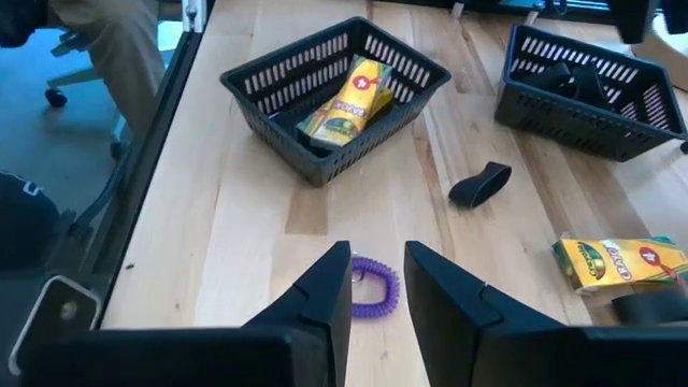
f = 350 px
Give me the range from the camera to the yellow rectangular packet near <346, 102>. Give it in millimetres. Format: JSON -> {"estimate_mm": 280}
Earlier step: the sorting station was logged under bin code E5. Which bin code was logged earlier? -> The bin code logged earlier was E5.
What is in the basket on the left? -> yellow and green boxes
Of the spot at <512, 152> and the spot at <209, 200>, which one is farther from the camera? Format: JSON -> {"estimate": "spot at <512, 152>"}
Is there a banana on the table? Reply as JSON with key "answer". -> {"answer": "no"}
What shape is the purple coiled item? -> It is a round loop.
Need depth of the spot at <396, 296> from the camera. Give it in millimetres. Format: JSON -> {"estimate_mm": 229}
